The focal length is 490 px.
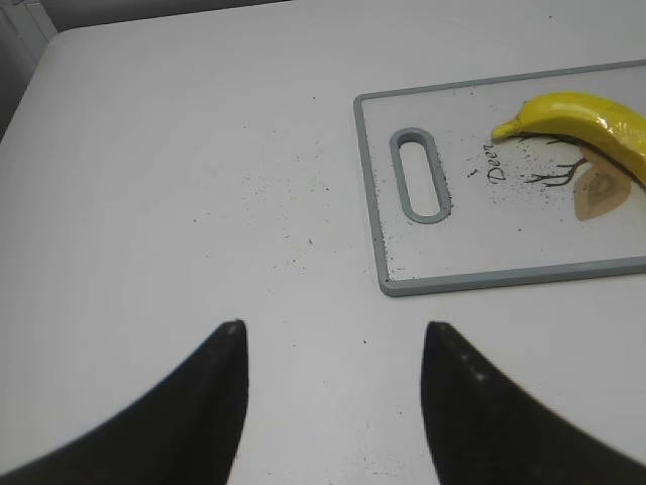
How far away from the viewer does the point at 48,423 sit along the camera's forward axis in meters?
0.338

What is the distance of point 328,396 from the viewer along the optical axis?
330 millimetres

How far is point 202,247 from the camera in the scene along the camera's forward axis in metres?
0.413

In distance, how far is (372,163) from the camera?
0.444 m

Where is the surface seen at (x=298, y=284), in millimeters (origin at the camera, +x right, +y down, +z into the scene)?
(-22, 44, 383)

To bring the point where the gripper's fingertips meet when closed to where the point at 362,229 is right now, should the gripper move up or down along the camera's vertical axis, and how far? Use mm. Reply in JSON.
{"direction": "up", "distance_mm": 30}

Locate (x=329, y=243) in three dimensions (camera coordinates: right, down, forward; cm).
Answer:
(0.3, 1.3, 40.3)

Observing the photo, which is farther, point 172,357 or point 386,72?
point 386,72

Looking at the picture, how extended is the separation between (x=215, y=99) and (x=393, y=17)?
0.232m

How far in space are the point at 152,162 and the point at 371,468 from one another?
337 mm

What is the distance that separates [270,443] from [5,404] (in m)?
0.192

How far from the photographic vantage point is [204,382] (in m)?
0.088

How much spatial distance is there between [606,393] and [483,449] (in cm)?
28.9

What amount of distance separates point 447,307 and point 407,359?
1.96 inches

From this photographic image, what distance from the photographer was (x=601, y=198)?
0.396 meters

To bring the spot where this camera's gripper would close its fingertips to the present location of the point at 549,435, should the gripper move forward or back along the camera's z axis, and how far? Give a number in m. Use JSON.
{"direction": "back", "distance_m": 0.047}

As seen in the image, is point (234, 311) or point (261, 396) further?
point (234, 311)

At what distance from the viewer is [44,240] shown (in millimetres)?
435

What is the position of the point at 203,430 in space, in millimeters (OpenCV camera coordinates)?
(-21, 35, 85)

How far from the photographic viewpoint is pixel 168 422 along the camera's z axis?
2.97 inches

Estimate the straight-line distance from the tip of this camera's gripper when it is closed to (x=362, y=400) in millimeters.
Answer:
223

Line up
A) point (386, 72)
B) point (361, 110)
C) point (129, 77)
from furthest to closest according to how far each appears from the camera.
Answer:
point (129, 77) → point (386, 72) → point (361, 110)

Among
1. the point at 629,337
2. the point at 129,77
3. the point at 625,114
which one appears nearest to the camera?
the point at 629,337

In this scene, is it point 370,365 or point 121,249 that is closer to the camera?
point 370,365

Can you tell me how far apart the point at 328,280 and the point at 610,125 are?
25.8 cm

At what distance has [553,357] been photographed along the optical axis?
1.087ft

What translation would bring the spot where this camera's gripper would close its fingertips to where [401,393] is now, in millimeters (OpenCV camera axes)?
(47, 77, 207)
